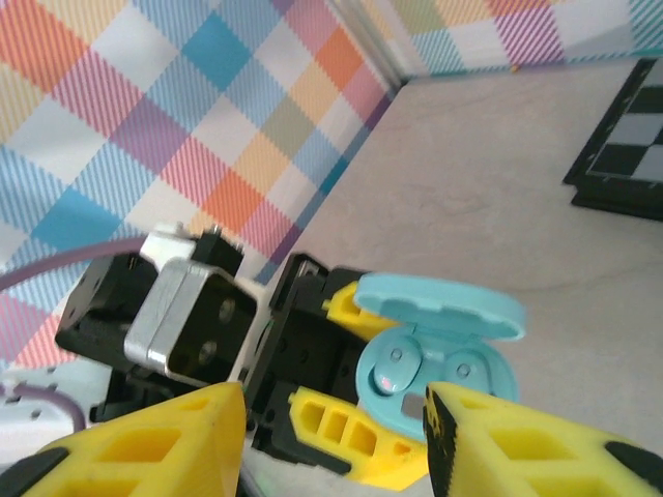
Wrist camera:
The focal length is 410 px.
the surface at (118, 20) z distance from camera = 570 millimeters.
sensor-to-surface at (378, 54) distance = 818 millimeters.
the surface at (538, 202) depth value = 489 millimeters.
